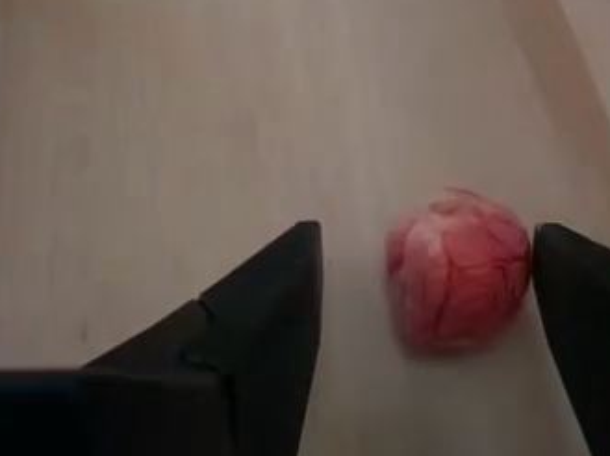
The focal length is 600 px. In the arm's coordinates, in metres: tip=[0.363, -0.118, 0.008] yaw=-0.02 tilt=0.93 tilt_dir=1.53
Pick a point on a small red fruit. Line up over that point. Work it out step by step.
Small red fruit: at (460, 267)
Where the gripper would land: (428, 254)
Error right in the image ≈ 0.005 m
Error up in the image ≈ -0.005 m
Image right, in the arm's axes = (cos(yaw), sin(yaw)) = (cos(-0.02), sin(-0.02)) = (1.000, -0.020)
Image up, in the arm's axes = (-sin(yaw), cos(yaw)) = (0.020, 1.000)
Move = error right · image right + error up · image up = 0.005 · (1.000, -0.020) + (-0.005) · (0.020, 1.000) = (0.005, -0.005) m
Target = tip + move = (0.363, -0.118) + (0.005, -0.005) = (0.368, -0.123) m
Distance to move = √(0.005² + (-0.005)²) = 0.007 m
Already lined up (within 0.02 m)? 0.007 < 0.02, so yes
